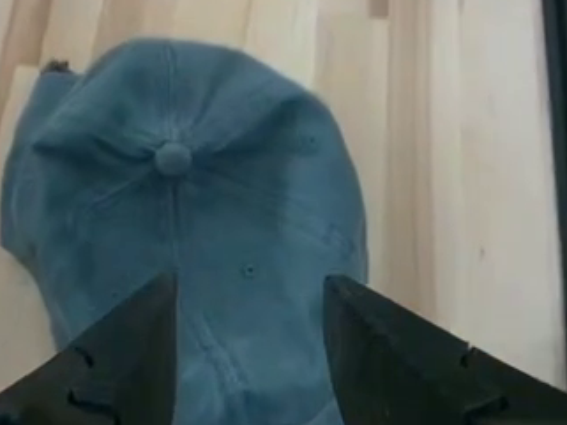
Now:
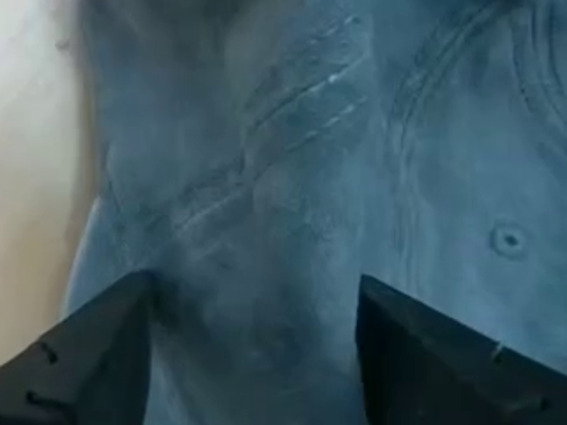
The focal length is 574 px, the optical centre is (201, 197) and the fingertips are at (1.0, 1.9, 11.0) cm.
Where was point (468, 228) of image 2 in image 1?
[225, 274]
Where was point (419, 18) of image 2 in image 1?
[143, 202]
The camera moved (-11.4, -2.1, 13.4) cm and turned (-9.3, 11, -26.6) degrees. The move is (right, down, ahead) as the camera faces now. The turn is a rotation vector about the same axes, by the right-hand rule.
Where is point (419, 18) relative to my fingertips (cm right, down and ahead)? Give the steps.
In image 1: (143, 202)
Lens distortion: small
Corrected for the turn = (143, 202) rotated by (9.3, -11, 26.6) degrees = (56, 55)
Shift in x = 56 - 419 = -363 px
Pixels from centre = 56 - 201 = -145 px
Depth = (focal length * move right - pixels from centre * move ahead) / shift = (574 * (-11.4) - (-145) * 13.4) / (-363) = (-6543.6 - (-1943)) / (-363) = -4600.6 / (-363) = 12.7 cm
Right of the camera = (x - centre x) * depth / focal length = (419 - 201) * 12.7 / 574 = 4.8 cm
Down from the camera = (y - centre y) * depth / focal length = (18 - 197) * 12.7 / 574 = -4.0 cm
Offset = (right, down, depth) - fingertips = (4.8, -4.0, 12.7) - (1.0, 1.9, 11.0) = (3.8, -5.9, 1.7) cm
Between the fingers? no
